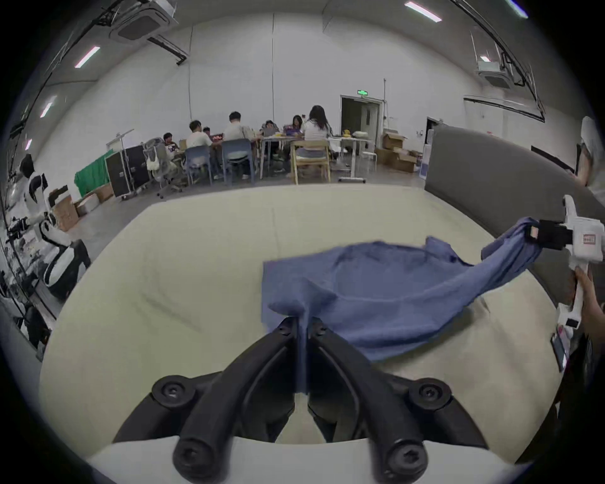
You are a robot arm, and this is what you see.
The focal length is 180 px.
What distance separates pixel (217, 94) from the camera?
approximately 3.64 m
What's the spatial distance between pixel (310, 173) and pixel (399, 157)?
approximately 2.89 m
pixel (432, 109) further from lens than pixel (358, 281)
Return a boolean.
true
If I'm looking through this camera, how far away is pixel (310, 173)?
approximately 3.36 m
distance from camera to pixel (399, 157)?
approximately 4.21 m
